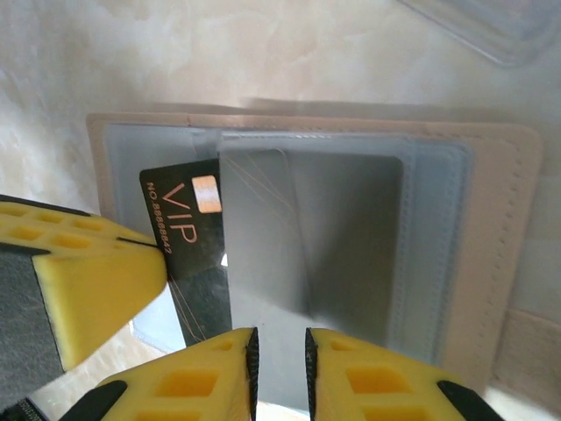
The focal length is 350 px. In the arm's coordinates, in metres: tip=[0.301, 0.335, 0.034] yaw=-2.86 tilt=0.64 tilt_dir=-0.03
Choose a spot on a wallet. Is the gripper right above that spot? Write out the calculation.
Wallet: at (374, 230)
Going straight down, the gripper lands at: (312, 318)
Error right in the picture ≈ 0.016 m
Error up in the picture ≈ 0.030 m
Picture right, in the arm's axes = (cos(yaw), sin(yaw)) = (cos(-2.86), sin(-2.86)) = (-0.961, -0.278)
Picture up, in the arm's axes = (-sin(yaw), cos(yaw)) = (0.278, -0.961)
Move = error right · picture right + error up · picture up = 0.016 · (-0.961, -0.278) + 0.030 · (0.278, -0.961) = (-0.007, -0.033) m
Target = tip + move = (0.301, 0.335) + (-0.007, -0.033) = (0.294, 0.302) m
Distance to move = √((-0.007)² + (-0.033)²) = 0.034 m
Lined up (within 0.02 m)? 0.034 ≥ 0.02, so no
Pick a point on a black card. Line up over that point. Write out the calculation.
Black card: at (181, 193)
Going straight down, the gripper lands at: (312, 318)
Error right in the picture ≈ -0.040 m
Error up in the picture ≈ 0.037 m
Picture right, in the arm's axes = (cos(yaw), sin(yaw)) = (cos(-2.86), sin(-2.86)) = (-0.961, -0.278)
Picture up, in the arm's axes = (-sin(yaw), cos(yaw)) = (0.278, -0.961)
Move = error right · picture right + error up · picture up = -0.040 · (-0.961, -0.278) + 0.037 · (0.278, -0.961) = (0.049, -0.024) m
Target = tip + move = (0.301, 0.335) + (0.049, -0.024) = (0.350, 0.311) m
Distance to move = √(0.049² + (-0.024)²) = 0.055 m
Lined up before the move (within 0.02 m)? 0.055 ≥ 0.02, so no
